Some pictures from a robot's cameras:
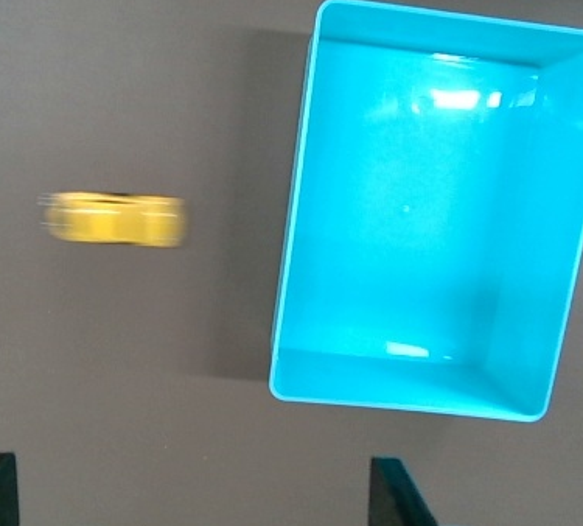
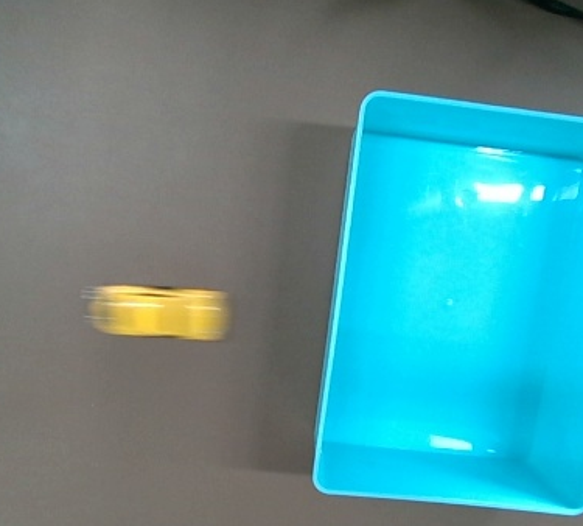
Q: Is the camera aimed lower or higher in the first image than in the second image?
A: lower
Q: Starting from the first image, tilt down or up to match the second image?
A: up
